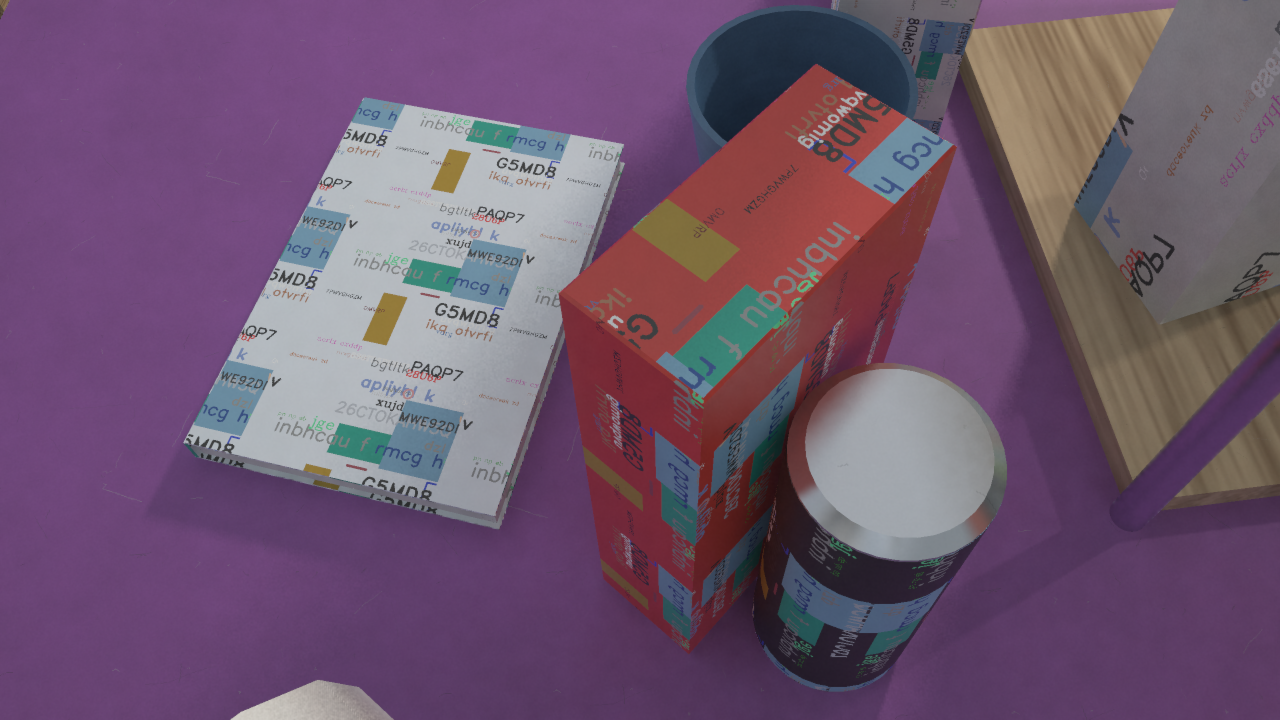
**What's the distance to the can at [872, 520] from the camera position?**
24.9 cm

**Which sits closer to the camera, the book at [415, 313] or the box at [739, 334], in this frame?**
the box

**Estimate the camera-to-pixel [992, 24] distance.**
51.9 cm

